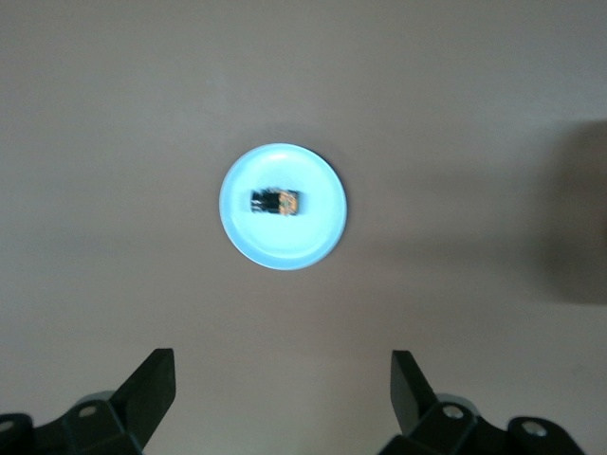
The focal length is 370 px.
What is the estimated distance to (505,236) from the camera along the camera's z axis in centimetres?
52.0

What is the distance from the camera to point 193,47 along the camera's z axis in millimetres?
515

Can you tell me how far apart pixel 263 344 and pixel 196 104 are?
391 millimetres

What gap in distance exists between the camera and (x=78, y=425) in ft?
0.322

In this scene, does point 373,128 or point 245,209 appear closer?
point 373,128

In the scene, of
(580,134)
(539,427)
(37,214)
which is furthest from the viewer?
(37,214)

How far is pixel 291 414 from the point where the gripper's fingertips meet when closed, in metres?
0.538

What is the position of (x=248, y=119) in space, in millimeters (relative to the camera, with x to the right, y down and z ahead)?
(-84, -161, 529)

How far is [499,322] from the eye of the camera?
55.0 cm

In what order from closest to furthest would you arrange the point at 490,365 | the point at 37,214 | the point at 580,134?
1. the point at 580,134
2. the point at 490,365
3. the point at 37,214

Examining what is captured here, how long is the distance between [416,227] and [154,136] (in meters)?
0.414

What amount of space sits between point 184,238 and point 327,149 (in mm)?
266

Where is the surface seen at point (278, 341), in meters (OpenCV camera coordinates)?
(-0.046, 0.182, 0.606)

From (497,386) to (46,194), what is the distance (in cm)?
78.9

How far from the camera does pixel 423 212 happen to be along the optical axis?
1.729 feet

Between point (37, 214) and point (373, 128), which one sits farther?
point (37, 214)

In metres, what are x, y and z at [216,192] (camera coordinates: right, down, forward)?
(-0.137, -0.059, 0.561)

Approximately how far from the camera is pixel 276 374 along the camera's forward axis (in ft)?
2.040

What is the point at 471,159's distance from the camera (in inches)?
19.76

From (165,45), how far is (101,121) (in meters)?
0.153

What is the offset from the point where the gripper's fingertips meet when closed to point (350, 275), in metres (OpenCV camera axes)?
(0.078, 0.005, 0.399)

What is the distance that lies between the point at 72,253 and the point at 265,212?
1.137 ft

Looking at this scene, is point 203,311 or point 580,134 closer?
point 580,134

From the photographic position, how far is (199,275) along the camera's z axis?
0.596 m

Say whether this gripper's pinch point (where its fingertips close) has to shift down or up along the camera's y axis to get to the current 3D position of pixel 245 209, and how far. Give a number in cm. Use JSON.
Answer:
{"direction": "up", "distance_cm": 9.5}

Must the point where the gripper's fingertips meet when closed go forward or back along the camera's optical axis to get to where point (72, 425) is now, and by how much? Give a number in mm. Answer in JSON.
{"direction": "back", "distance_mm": 66}

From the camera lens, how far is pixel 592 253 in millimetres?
510
